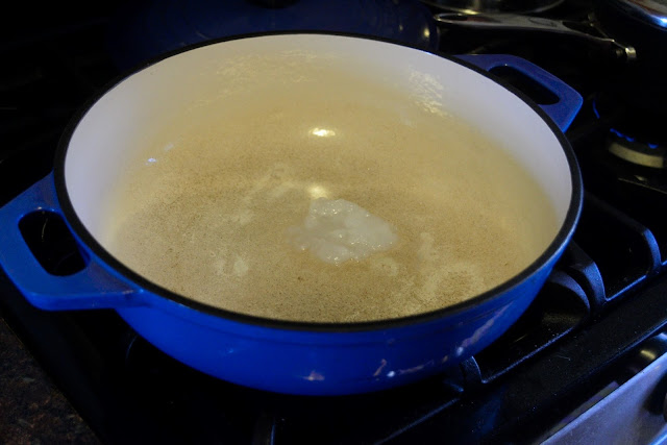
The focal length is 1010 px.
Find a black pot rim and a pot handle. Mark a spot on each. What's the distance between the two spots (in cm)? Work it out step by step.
Black pot rim: pixel (317, 326), depth ≈ 49.5 cm
Pot handle: pixel (540, 77), depth ≈ 69.1 cm
Gap across the image ≈ 21.3 cm
Depth gap = 69.1 - 49.5 = 19.6 cm
Total distance = √(gap across the image² + depth gap²) = √(21.3² + 19.6²) = 28.9 cm
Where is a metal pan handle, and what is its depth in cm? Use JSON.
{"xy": [540, 27], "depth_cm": 75.6}
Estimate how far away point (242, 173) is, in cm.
73.9
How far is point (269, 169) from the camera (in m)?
0.746
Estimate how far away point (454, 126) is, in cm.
73.4
